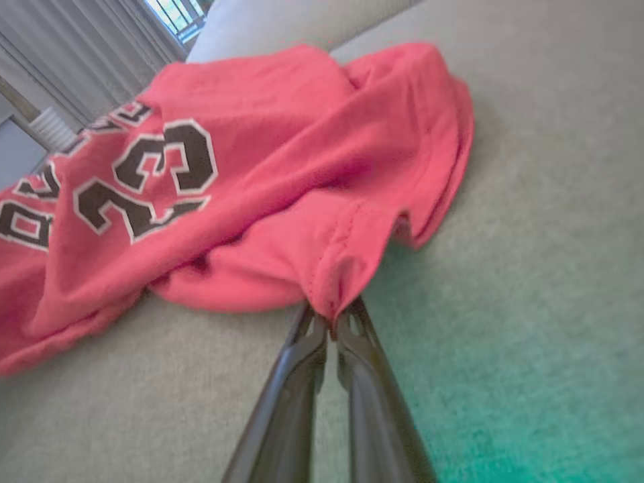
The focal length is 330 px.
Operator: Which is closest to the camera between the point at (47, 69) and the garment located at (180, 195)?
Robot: garment located at (180, 195)
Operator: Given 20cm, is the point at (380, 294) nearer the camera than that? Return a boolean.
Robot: True
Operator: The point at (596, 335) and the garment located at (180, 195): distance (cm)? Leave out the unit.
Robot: 20.8
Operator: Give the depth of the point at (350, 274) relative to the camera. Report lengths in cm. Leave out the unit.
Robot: 9.4
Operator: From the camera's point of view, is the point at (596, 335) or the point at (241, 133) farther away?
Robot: point at (241, 133)
